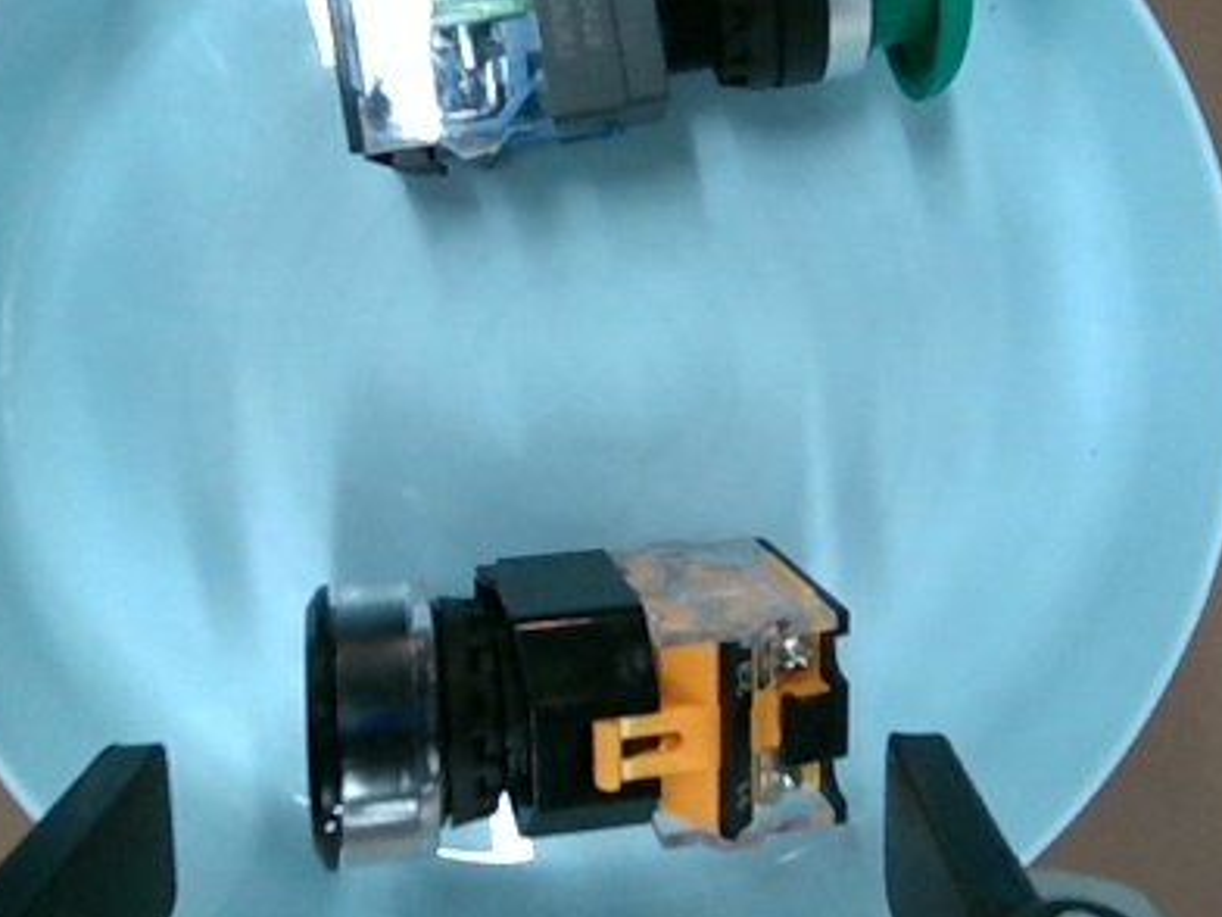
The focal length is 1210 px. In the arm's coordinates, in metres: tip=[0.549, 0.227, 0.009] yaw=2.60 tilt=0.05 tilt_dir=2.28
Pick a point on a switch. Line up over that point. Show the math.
Switch: at (575, 712)
Where the gripper would land: (535, 763)
Error right in the image ≈ 0.005 m
Error up in the image ≈ 0.015 m
Image right, in the arm's axes = (cos(yaw), sin(yaw)) = (cos(2.60), sin(2.60)) = (-0.857, 0.516)
Image up, in the arm's axes = (-sin(yaw), cos(yaw)) = (-0.516, -0.857)
Move = error right * image right + error up * image up = 0.005 * (-0.857, 0.516) + 0.015 * (-0.516, -0.857) = (-0.012, -0.010) m
Target = tip + move = (0.549, 0.227) + (-0.012, -0.010) = (0.537, 0.217) m
Length of the move = sqrt((-0.012)^2 + (-0.010)^2) = 0.016 m
Already lined up (within 0.02 m)? 0.016 < 0.02, so yes
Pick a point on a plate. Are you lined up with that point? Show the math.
Plate: at (232, 419)
Where the gripper would land: (535, 763)
Error right in the image ≈ -0.043 m
Error up in the image ≈ 0.045 m
Image right, in the arm's axes = (cos(yaw), sin(yaw)) = (cos(2.60), sin(2.60)) = (-0.857, 0.516)
Image up, in the arm's axes = (-sin(yaw), cos(yaw)) = (-0.516, -0.857)
Move = error right * image right + error up * image up = -0.043 * (-0.857, 0.516) + 0.045 * (-0.516, -0.857) = (0.014, -0.061) m
Target = tip + move = (0.549, 0.227) + (0.014, -0.061) = (0.563, 0.166) m
Length of the move = sqrt(0.014^2 + (-0.061)^2) = 0.063 m
Lined up (within 0.02 m)? 0.063 >= 0.02, so no
